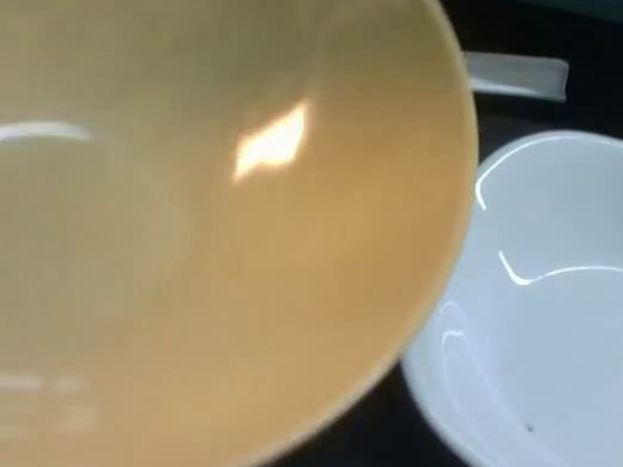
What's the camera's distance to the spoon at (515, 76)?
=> 0.39 meters
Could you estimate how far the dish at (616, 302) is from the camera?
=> 0.34 meters
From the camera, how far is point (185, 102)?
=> 0.34 meters
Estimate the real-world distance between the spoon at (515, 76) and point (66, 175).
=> 0.16 meters
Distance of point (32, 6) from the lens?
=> 0.34 meters
